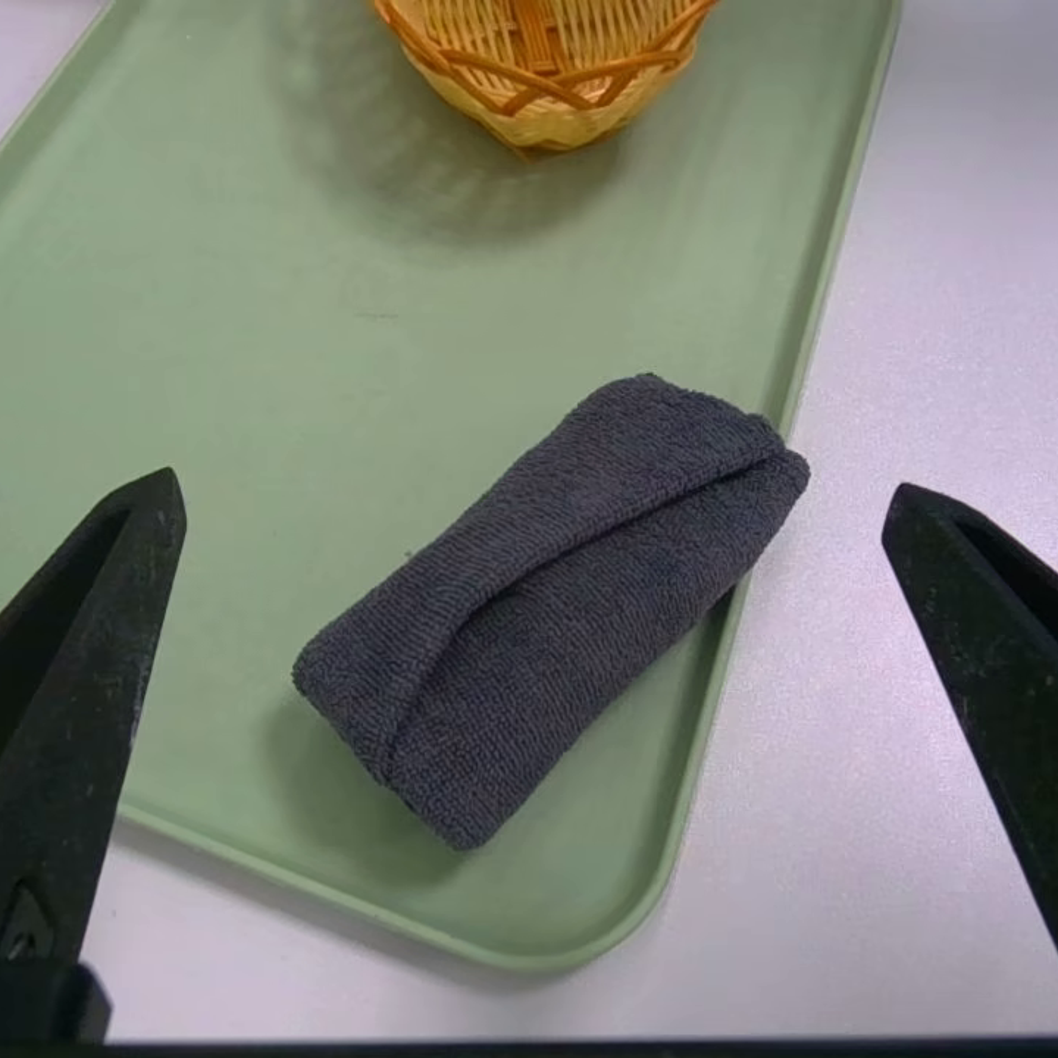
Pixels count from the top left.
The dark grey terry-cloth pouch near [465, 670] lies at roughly 19.2 centimeters from the camera.
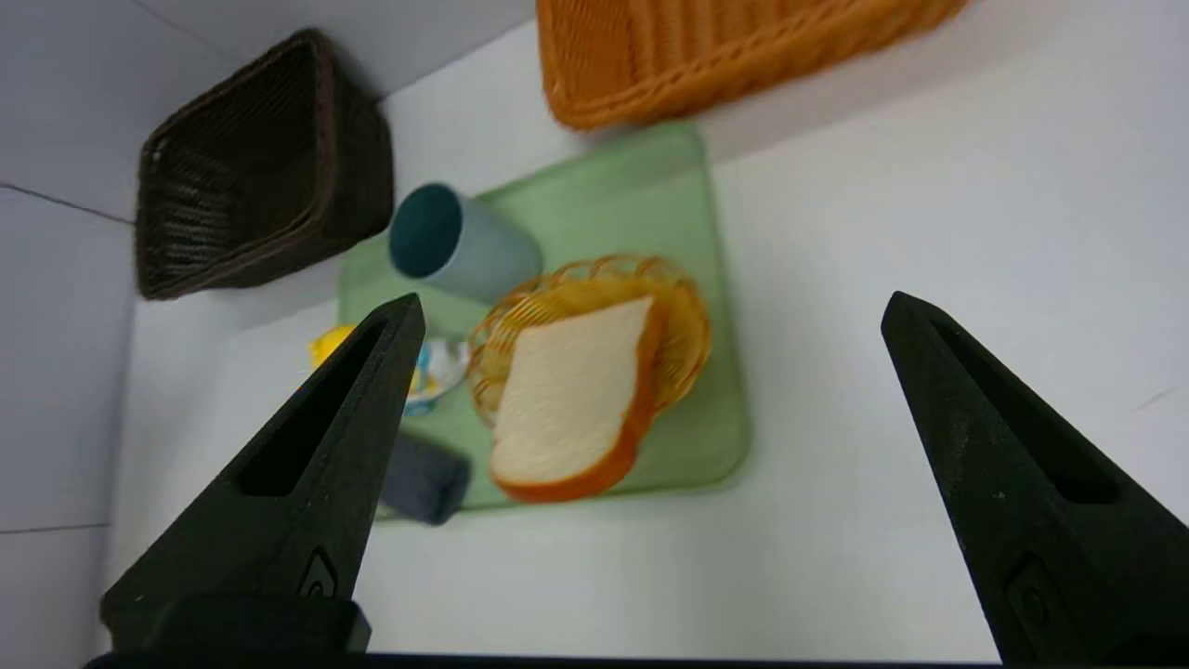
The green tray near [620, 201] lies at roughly 46.5 centimeters from the camera.
